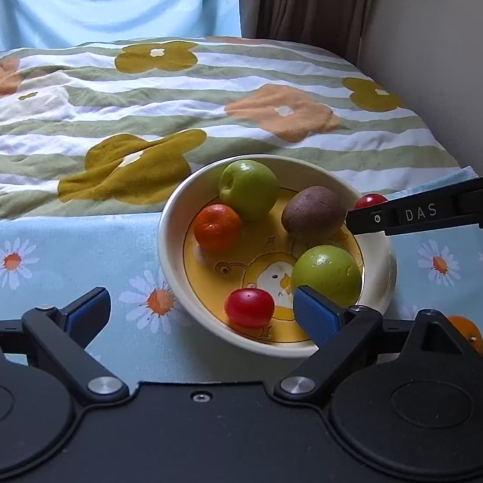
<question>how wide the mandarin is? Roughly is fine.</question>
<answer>Just about 4 cm.</answer>
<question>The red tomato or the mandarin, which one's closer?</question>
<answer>Should be the red tomato.</answer>
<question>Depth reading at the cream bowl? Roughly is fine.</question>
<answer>Maybe 24 cm.</answer>
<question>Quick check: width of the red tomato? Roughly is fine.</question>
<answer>Maybe 4 cm.</answer>
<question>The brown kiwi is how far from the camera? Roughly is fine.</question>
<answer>It's about 26 cm away.</answer>
